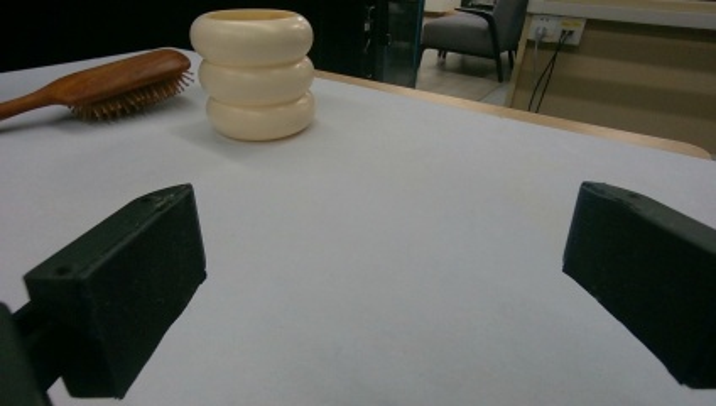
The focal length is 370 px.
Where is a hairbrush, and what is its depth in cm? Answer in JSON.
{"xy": [105, 82], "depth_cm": 35.1}
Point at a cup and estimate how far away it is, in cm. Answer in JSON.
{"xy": [252, 75], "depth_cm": 30.0}
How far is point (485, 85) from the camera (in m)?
3.08
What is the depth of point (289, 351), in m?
0.16
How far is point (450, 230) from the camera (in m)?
0.23
